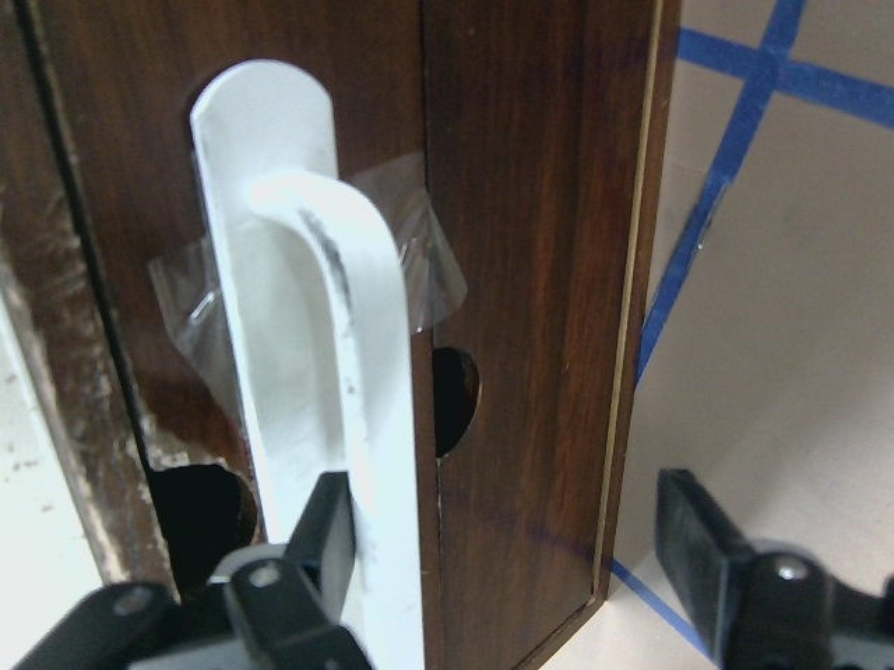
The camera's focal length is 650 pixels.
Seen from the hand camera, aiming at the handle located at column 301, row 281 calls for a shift up.
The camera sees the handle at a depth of 0.139 m.
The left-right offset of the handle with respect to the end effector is 0.045 m to the left.
